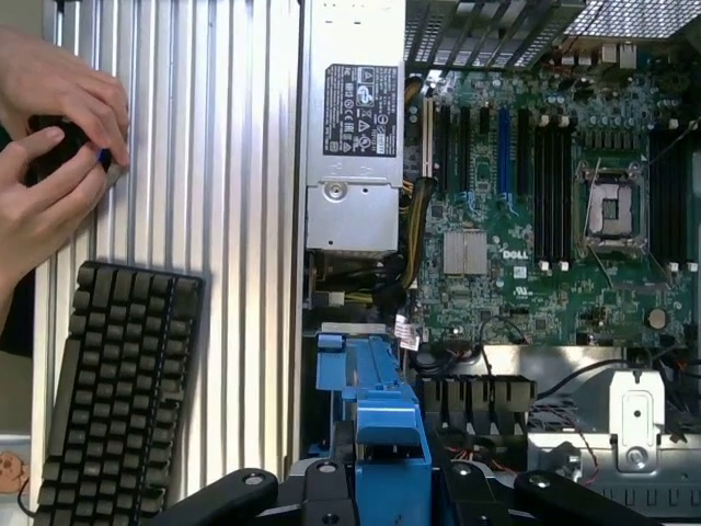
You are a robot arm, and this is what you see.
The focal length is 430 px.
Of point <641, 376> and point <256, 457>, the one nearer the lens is point <641, 376>.
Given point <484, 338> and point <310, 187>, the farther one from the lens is point <484, 338>.
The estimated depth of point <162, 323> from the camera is 41.4 centimetres.
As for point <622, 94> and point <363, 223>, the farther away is point <622, 94>.
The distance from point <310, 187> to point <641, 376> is 31.4 centimetres.
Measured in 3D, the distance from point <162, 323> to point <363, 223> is 24.1 centimetres.
